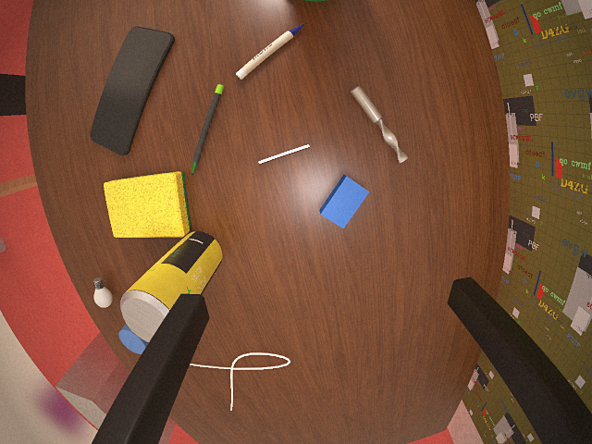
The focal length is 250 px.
Is the distance from the camera to the spot at <295, 139> smaller than the distance from the camera to the spot at <457, 273>? Answer yes or no.
yes
Is the distance from the camera to the block at pixel <343, 202> smaller than the distance from the camera to the can at pixel <170, 281>? Answer yes or no.
no
What's the depth of the phone at pixel <129, 88> in this frame (centimetres)? Digits only.
21.2
Camera-to-spot at <431, 241> range (centimetres)? Digits only.
27.3
If you measured from the camera, would the spot at <493, 296> or the spot at <197, 18> be closer?
spot at <197, 18>
The pen at pixel <206, 127> — depth (centimetres)? Digits only.
23.0
What depth would a depth sensor at the camera report for the sponge at pixel <149, 205> (centimetres)? Digits only.
23.8
Along the viewing direction, how far away is the spot at <72, 155> (centimetres)? Digits only.
24.1
